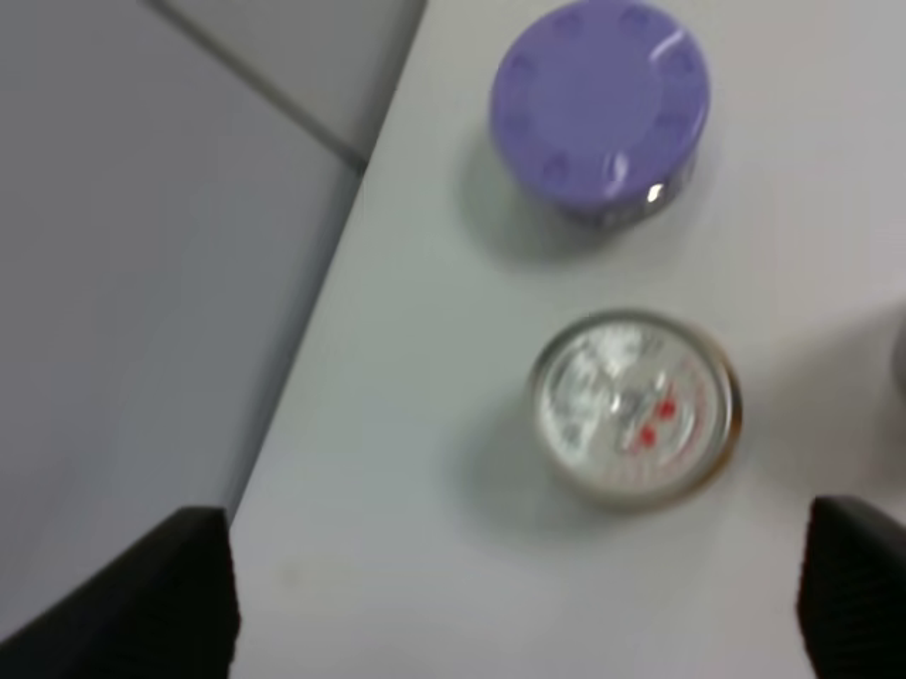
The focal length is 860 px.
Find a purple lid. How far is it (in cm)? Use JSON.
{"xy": [598, 103], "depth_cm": 29.2}
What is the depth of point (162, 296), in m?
0.33
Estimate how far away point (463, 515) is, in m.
0.34
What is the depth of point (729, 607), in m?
0.31
